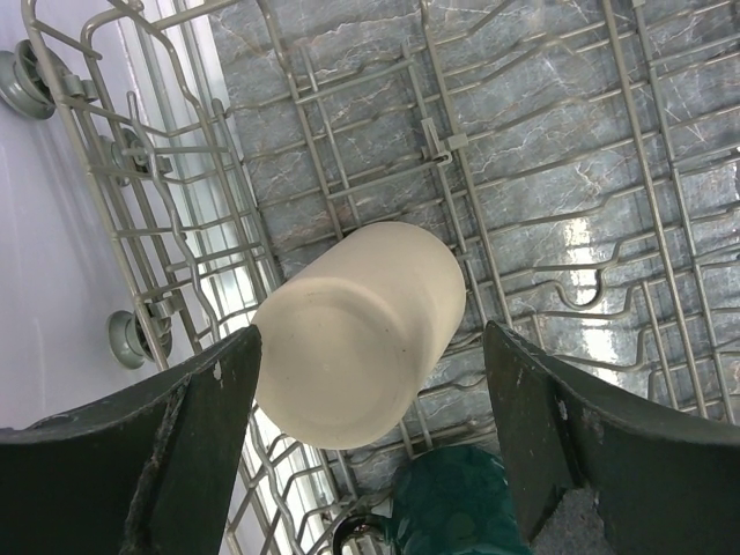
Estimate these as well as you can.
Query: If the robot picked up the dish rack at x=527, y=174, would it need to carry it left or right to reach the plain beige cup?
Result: Left
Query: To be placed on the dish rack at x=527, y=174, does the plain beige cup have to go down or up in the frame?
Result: Up
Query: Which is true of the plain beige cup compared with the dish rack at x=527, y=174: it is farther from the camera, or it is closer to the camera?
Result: Closer
